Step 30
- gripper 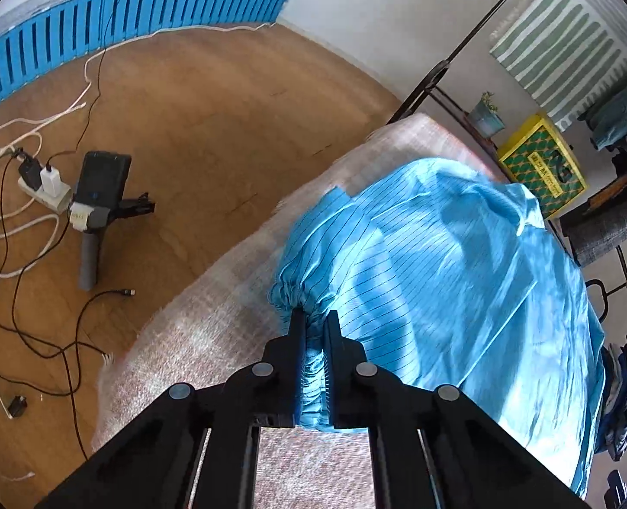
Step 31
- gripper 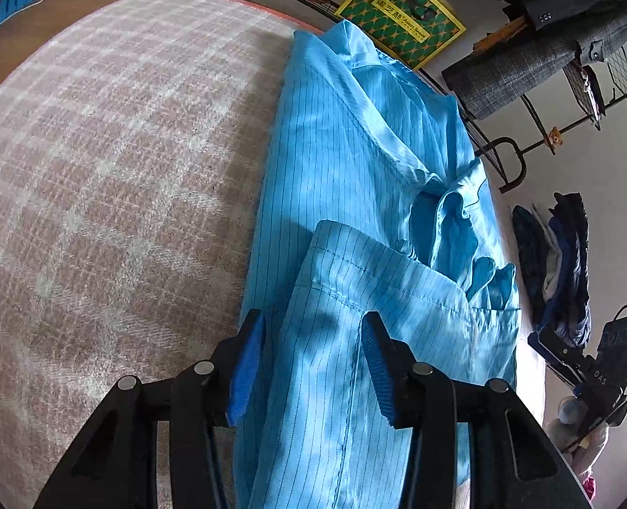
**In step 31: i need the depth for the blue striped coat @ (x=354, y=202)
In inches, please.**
7.5 in.

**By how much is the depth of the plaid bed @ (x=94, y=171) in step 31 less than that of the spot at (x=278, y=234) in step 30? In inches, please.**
2.7 in.

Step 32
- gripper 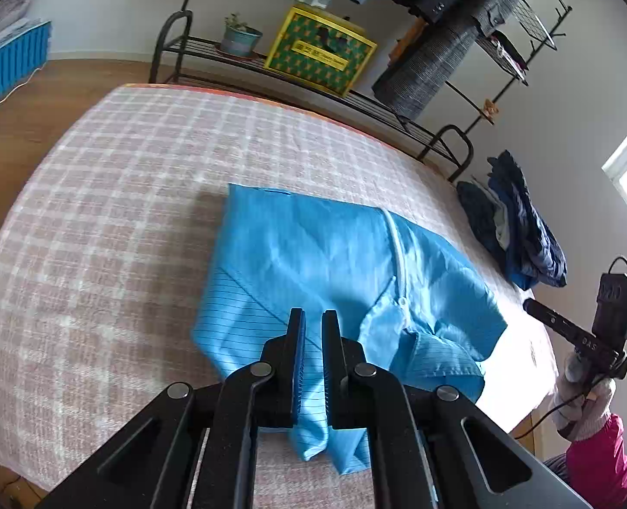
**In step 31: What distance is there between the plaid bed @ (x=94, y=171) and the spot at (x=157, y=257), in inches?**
2.9 in.

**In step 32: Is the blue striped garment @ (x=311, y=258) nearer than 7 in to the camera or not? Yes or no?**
No.

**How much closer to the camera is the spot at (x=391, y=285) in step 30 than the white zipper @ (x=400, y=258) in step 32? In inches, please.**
4.3 in.

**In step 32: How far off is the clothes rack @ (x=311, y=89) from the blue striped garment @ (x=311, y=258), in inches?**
35.7 in.

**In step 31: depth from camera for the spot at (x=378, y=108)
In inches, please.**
10.8 in.

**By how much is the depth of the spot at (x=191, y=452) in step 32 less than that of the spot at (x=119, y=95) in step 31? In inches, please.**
3.3 in.

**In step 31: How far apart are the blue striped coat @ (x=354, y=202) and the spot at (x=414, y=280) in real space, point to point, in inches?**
2.8 in.

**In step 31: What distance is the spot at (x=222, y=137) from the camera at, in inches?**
6.7 in.

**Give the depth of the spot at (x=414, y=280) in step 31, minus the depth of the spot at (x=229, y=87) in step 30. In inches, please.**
-21.3 in.

